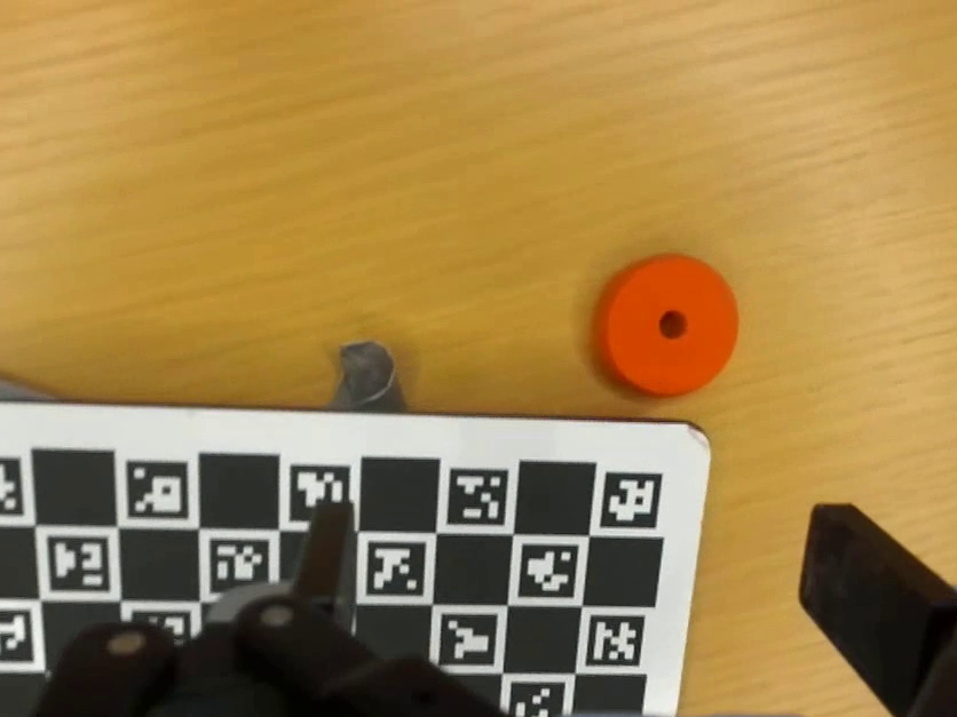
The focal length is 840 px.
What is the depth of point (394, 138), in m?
0.217
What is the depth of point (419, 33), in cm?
21.3
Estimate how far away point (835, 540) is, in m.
0.147
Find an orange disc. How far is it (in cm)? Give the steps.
Location: (667, 304)
Endpoints: (595, 325), (737, 325)
Apparent size = 737 − 595 = 142 px
Physical size ≈ 3.7 cm
Distance = focal length × physical size / apparent size = 840 × 3.7 / 142 = 21.9 cm
